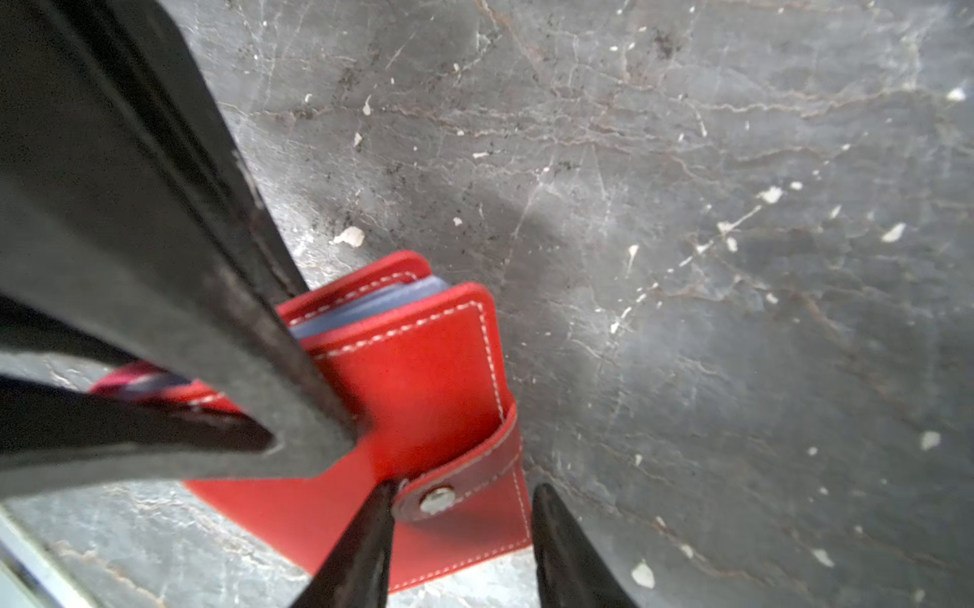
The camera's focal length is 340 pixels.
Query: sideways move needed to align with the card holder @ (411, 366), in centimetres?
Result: 1.1 cm left
